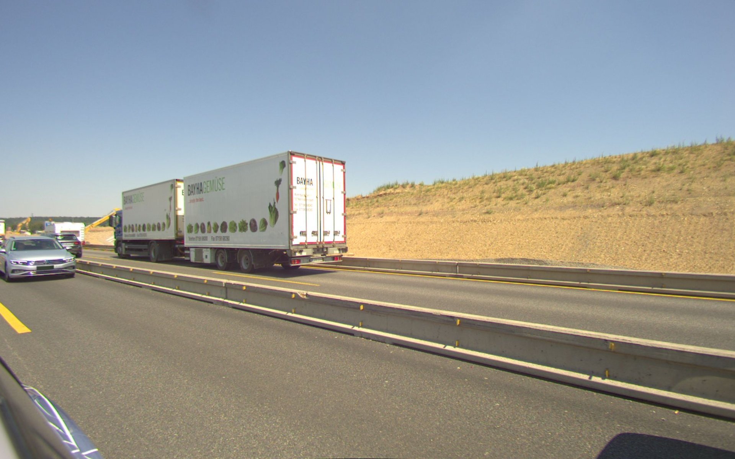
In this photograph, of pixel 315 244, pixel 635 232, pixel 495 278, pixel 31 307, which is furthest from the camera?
pixel 635 232

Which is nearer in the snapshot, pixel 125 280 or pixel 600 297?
pixel 600 297

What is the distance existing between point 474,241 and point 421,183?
34324mm

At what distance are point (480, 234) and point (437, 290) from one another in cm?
3065

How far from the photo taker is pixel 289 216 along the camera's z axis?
479 inches

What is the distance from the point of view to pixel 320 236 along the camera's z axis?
1219cm

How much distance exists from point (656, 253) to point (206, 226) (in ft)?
97.2

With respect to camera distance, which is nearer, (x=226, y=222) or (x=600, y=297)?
(x=600, y=297)

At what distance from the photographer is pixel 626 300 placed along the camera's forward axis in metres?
7.82

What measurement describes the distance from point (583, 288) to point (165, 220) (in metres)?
17.9

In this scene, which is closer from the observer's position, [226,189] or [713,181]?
[226,189]

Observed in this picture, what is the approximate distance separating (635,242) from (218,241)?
29743 mm

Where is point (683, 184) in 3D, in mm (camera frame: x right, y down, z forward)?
(30552, -4040, 36210)

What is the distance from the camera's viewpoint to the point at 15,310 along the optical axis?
7687 millimetres

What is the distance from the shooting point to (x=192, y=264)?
774 inches

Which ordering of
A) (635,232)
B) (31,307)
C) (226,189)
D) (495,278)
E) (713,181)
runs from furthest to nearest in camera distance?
1. (713,181)
2. (635,232)
3. (226,189)
4. (495,278)
5. (31,307)

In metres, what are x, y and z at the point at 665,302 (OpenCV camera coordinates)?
(6.13, 1.45, 7.70)

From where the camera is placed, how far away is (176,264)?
63.8 ft

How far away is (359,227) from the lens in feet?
44.4

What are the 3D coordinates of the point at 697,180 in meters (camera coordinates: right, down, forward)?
(31.73, -4.39, 36.12)

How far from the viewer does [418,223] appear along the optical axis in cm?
4586

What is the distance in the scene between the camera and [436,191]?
191 feet

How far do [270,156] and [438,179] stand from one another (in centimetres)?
5909
